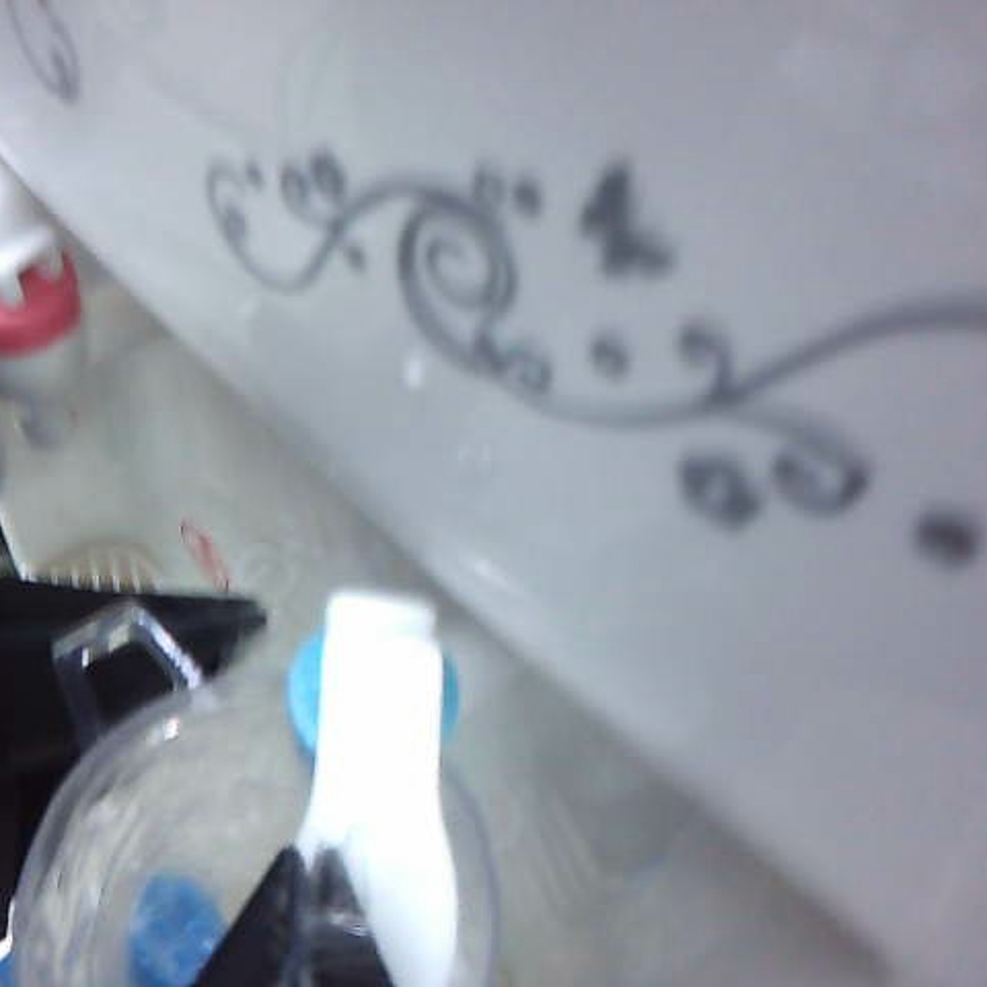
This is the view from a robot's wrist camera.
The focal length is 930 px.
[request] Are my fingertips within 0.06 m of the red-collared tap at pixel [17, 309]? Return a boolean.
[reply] False
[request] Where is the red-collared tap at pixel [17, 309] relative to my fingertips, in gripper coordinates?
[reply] In the end effector's own frame, reaching the red-collared tap at pixel [17, 309] takes a move of 0.059 m left, 0.022 m up and 0.097 m forward.
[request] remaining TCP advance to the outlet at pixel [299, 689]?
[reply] Counting only the direction the gripper points, the outlet at pixel [299, 689] is ahead of the jaw tips by 0.033 m.
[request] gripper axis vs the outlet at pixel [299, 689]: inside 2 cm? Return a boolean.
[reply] True
